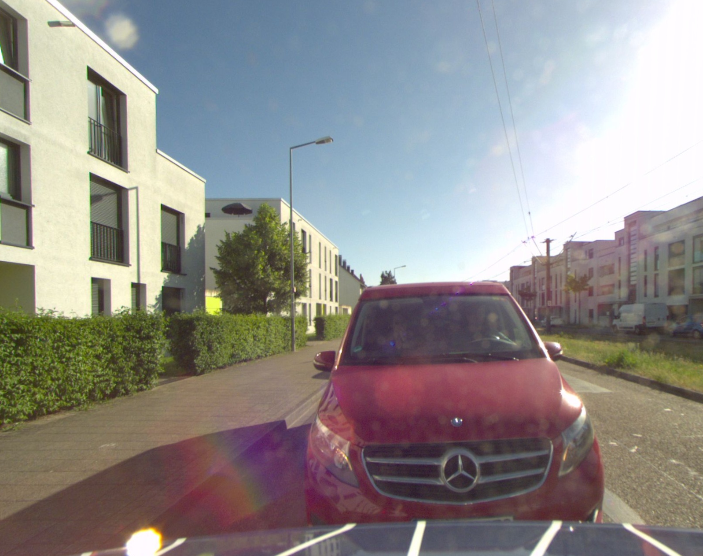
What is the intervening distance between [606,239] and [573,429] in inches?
2481

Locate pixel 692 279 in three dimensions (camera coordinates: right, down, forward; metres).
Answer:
(31.17, 0.00, 31.70)

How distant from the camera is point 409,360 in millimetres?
3996

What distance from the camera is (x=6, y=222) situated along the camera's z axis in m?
10.4

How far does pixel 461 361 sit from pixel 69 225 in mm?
11567

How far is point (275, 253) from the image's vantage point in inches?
697

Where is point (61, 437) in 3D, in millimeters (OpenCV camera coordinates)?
(-3683, 2119, 5815)

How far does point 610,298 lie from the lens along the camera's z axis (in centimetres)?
4902

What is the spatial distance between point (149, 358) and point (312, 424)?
22.0ft

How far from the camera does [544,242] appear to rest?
28648 mm

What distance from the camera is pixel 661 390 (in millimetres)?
6453

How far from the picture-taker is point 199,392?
8.77 meters

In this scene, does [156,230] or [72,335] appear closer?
[72,335]

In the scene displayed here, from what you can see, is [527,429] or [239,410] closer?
[527,429]

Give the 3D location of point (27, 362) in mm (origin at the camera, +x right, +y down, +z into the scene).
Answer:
(-4110, 1157, 6008)

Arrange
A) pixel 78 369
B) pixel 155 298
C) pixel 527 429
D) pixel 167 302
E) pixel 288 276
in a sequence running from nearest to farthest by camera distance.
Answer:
pixel 527 429
pixel 78 369
pixel 155 298
pixel 167 302
pixel 288 276

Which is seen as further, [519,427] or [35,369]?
[35,369]

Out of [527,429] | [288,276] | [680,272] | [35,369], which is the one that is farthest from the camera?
[680,272]

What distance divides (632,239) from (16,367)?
53.2 meters

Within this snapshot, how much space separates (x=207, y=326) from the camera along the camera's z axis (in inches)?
422

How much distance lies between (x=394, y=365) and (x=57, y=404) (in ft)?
17.9

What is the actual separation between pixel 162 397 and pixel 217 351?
2.79 m

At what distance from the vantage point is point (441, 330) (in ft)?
10.8
